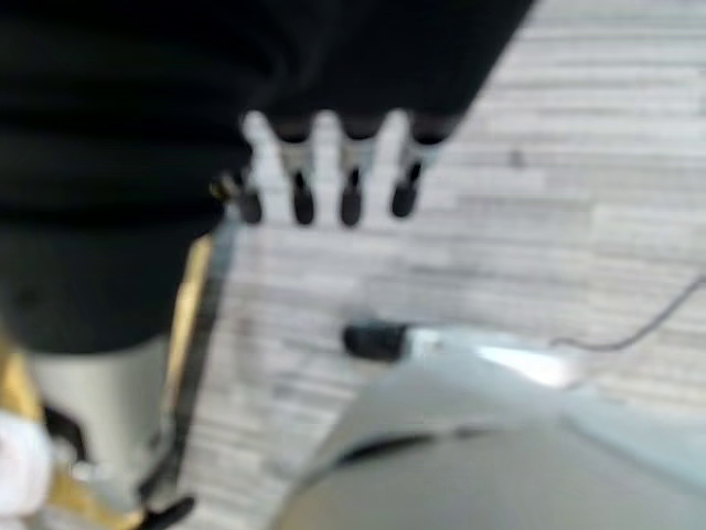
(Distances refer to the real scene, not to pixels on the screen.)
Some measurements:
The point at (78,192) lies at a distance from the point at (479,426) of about 151 mm.
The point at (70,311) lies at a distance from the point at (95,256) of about 21 mm.
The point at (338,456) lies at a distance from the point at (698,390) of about 608 mm.
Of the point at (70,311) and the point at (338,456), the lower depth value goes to the point at (70,311).
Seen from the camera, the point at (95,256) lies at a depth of 71 mm.
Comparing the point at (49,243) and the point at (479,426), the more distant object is the point at (479,426).
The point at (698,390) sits 479 mm from the camera.
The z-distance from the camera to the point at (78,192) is 63 mm.
